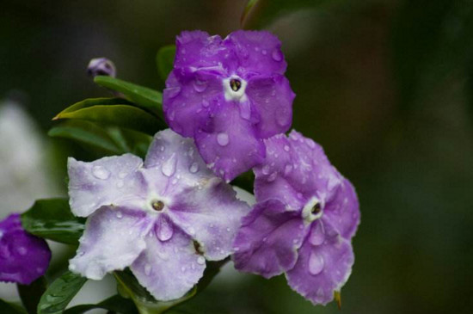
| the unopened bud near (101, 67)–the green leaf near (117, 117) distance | 23 mm |
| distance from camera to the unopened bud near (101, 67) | 266 mm |
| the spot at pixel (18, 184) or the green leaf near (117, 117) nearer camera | The green leaf near (117, 117) |
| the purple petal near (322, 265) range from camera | 245 mm |
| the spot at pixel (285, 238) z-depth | 239 mm |
